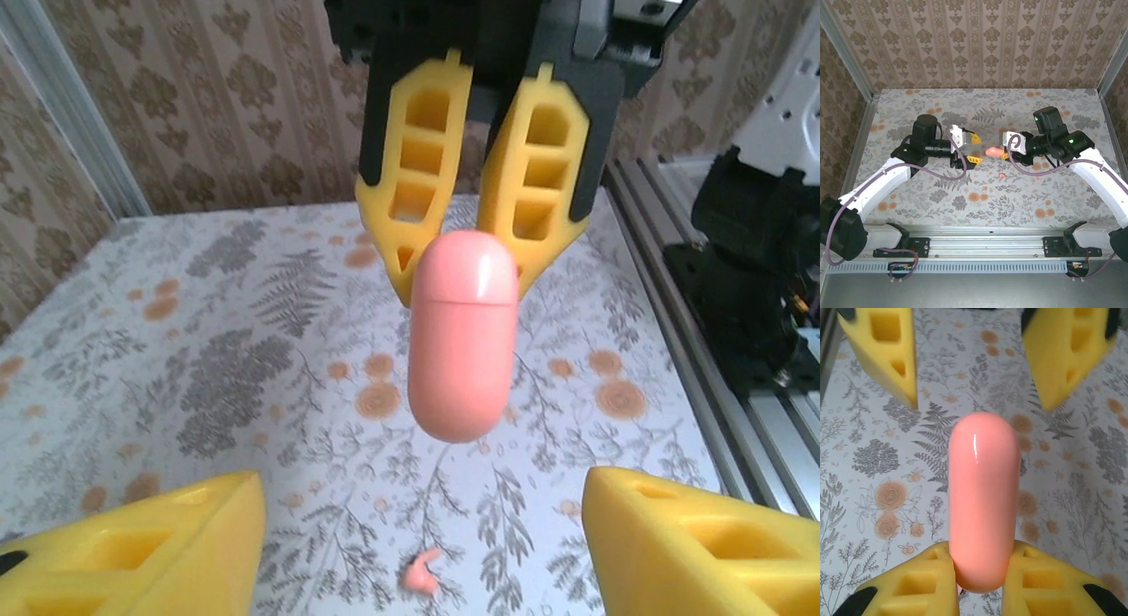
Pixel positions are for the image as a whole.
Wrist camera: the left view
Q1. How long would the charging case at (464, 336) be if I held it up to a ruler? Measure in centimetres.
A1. 4.2 centimetres.

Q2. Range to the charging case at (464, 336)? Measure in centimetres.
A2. 9.3 centimetres.

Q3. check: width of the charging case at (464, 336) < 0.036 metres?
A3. Yes.

